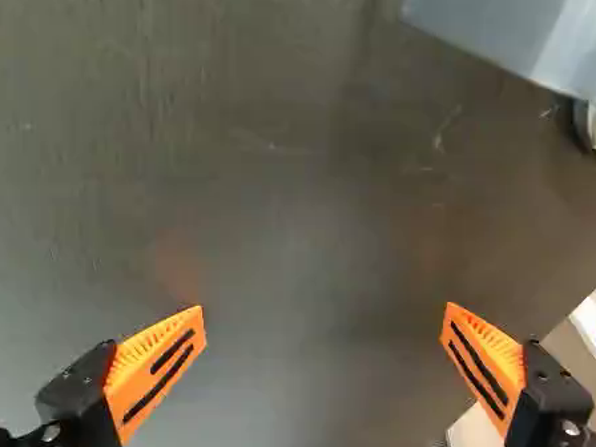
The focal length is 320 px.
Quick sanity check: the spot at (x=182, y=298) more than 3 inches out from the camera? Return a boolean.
true
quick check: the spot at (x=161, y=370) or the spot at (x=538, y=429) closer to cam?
The spot at (x=538, y=429) is closer.
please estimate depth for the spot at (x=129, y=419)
Around 4.8 inches.
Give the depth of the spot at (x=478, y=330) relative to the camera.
Looks like 5.6 inches.
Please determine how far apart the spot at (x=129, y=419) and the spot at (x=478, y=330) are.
roughly 6.0 inches
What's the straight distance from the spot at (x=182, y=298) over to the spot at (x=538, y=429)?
I'd say 6.3 inches.
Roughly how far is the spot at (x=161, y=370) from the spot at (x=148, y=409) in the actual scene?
Estimated: 0.6 inches.
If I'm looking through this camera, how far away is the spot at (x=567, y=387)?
Maybe 4.0 inches.
